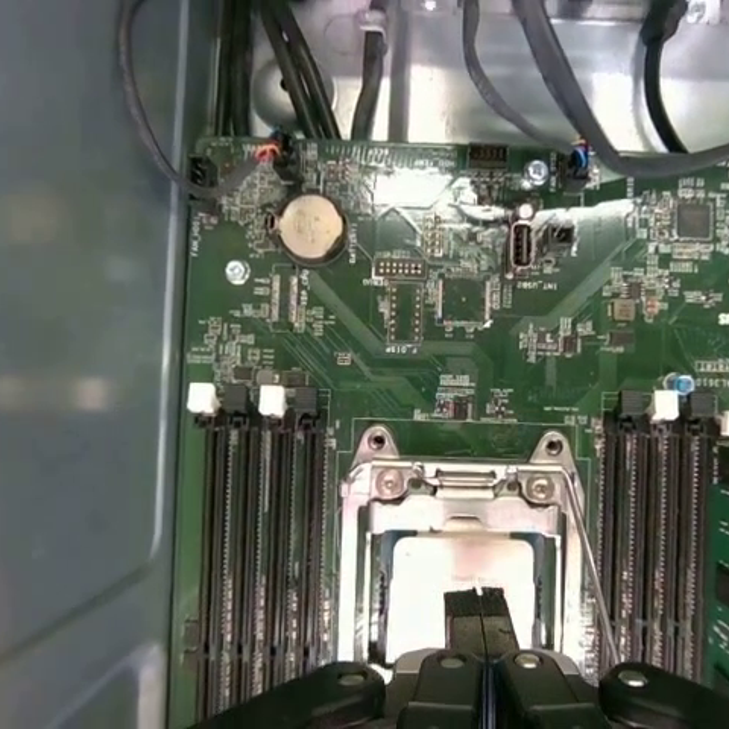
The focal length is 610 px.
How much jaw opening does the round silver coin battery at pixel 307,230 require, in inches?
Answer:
0.8 inches
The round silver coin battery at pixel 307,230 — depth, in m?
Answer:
0.186 meters
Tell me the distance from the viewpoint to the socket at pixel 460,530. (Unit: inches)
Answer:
7.2 inches
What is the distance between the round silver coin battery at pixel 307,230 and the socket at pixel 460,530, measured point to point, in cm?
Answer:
10.4 centimeters
